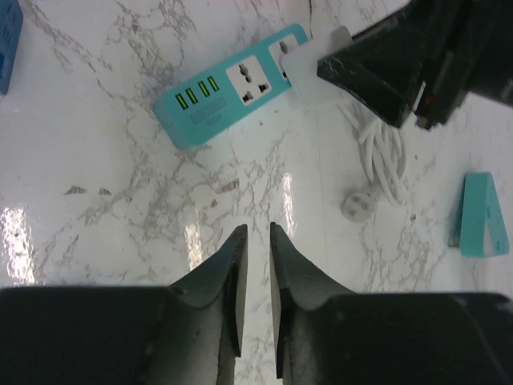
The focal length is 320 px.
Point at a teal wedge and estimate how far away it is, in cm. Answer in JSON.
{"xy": [481, 216], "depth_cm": 45.3}
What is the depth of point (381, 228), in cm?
40.4
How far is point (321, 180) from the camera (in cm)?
35.3
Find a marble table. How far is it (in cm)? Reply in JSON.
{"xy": [120, 208], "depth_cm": 25.2}
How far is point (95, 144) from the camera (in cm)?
24.2
